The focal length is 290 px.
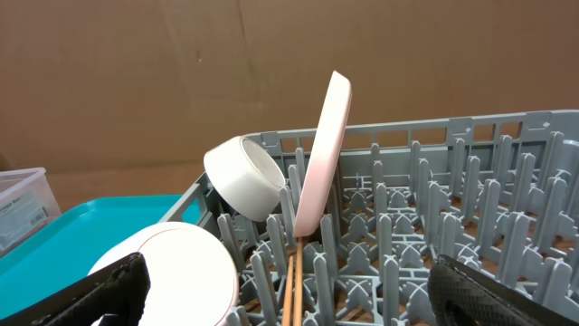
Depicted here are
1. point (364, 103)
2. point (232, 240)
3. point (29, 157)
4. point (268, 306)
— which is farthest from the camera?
point (29, 157)

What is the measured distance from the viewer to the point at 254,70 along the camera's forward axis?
56.7 cm

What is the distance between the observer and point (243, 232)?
15.40 inches

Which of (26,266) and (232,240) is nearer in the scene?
(232,240)

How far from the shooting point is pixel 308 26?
51.6cm

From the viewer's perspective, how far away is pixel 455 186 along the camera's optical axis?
40.9 cm

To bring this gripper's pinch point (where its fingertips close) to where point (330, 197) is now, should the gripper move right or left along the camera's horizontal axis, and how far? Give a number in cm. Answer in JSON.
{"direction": "right", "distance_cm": 4.7}

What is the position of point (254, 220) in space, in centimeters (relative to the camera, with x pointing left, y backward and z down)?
(3.9, -35.3, 7.0)

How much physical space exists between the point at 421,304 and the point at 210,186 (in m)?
0.27

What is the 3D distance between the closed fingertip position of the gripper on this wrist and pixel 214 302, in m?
0.16

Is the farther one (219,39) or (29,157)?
(29,157)

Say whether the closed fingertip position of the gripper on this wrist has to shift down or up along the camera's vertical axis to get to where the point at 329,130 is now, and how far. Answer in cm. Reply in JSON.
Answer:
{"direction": "up", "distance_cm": 6.0}

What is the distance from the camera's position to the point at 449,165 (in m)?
0.43

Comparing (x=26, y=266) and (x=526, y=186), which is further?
(x=26, y=266)

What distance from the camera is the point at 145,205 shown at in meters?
0.54

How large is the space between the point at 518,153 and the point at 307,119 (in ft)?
1.14

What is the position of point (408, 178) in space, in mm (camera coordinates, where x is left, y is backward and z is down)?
(-182, -438, 25)

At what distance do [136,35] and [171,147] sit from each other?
243 millimetres

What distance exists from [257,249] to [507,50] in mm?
512

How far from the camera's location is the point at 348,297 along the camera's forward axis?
0.878 feet

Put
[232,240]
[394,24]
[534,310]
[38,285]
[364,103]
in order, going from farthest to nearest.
1. [364,103]
2. [394,24]
3. [38,285]
4. [232,240]
5. [534,310]

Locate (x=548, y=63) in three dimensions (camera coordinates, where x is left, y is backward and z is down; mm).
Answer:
(-434, -482, -162)

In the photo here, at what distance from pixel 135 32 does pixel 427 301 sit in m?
0.65

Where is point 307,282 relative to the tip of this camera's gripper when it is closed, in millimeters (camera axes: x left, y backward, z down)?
(-20, -198, 85)

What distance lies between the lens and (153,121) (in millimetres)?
661

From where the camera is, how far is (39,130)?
739 mm

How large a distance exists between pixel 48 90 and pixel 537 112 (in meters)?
0.93
